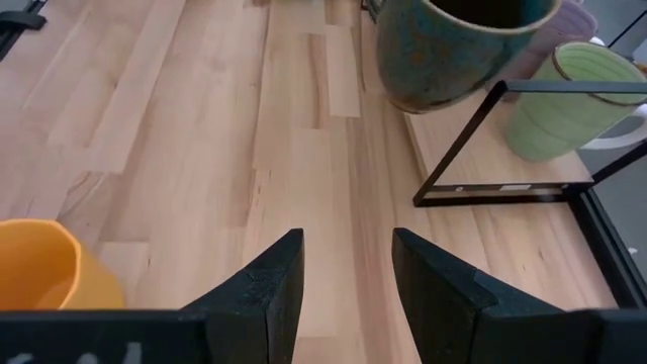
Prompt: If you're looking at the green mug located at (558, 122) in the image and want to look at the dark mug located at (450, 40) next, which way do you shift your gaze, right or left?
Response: Left.

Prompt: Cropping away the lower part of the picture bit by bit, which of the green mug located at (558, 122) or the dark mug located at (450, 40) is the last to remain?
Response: The dark mug.

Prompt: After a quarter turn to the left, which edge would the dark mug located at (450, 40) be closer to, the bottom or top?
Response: Top.

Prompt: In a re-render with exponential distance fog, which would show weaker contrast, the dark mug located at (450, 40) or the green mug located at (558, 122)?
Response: The green mug.

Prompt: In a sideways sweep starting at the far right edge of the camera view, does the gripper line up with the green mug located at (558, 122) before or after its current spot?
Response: Before.

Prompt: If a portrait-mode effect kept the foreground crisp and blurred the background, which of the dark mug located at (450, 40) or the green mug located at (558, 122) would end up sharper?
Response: The dark mug.

